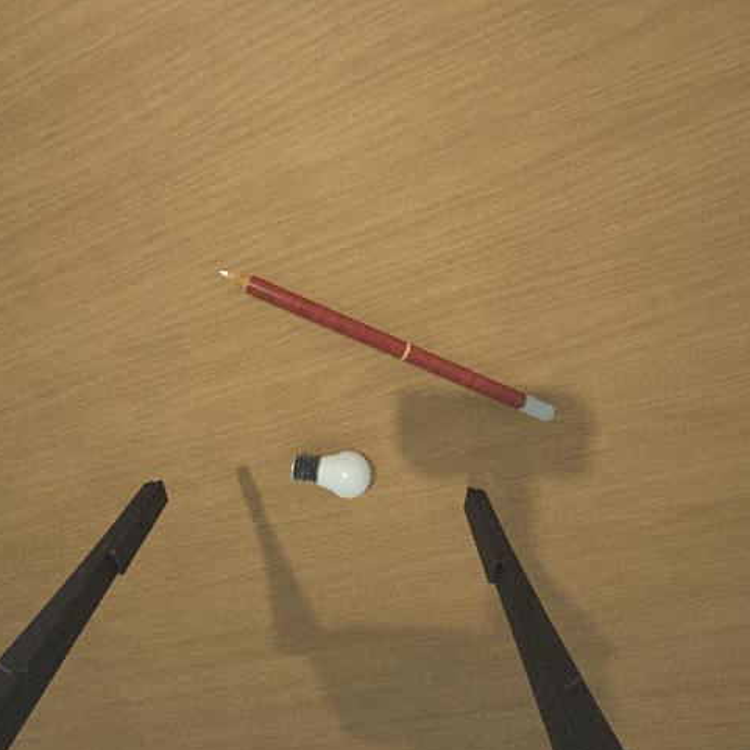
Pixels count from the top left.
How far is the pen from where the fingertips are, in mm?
59 mm.
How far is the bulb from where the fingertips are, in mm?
34 mm.
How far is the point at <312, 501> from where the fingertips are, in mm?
68 mm.
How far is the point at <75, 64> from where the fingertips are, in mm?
156 mm.
